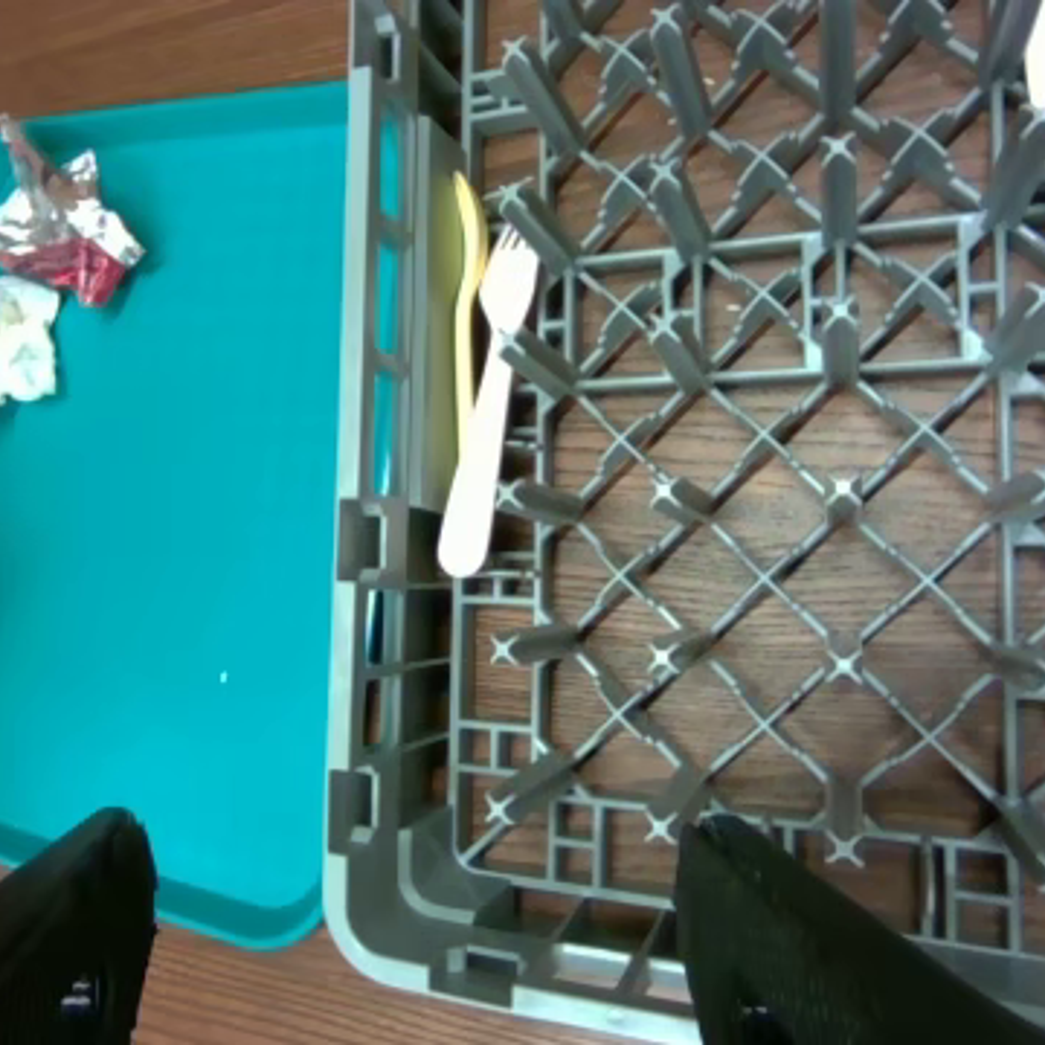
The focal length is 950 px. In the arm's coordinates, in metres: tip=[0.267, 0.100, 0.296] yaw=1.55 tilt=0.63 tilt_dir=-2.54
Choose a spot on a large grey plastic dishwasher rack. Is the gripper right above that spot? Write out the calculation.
Large grey plastic dishwasher rack: at (849, 323)
Where the gripper would land: (714, 662)
Gap right in the image ≈ 0.049 m
Gap up in the image ≈ 0.108 m
Image right, in the arm's axes = (cos(yaw), sin(yaw)) = (cos(1.55), sin(1.55)) = (0.021, 1.000)
Image up, in the arm's axes = (-sin(yaw), cos(yaw)) = (-1.000, 0.021)
Move = gap right · image right + gap up · image up = 0.049 · (0.021, 1.000) + 0.108 · (-1.000, 0.021) = (-0.107, 0.051) m
Goal = tip + move = (0.267, 0.100) + (-0.107, 0.051) = (0.160, 0.151) m
Distance to move = √((-0.107)² + 0.051²) = 0.119 m
Lined up (within 0.02 m)? 0.119 ≥ 0.02, so no
